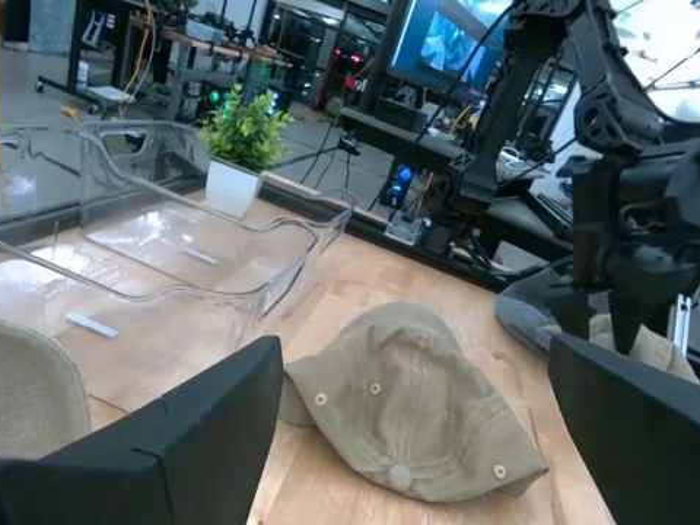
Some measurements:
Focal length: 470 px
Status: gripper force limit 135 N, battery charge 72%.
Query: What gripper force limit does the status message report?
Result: 135 N
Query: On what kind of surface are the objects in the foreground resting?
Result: A light wooden tabletop
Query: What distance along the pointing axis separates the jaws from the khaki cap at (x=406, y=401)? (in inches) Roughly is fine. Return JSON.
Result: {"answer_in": 7}
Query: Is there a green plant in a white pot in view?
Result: Yes, there is.
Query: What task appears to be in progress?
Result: Robotic arms appear to be handling hats on a table.
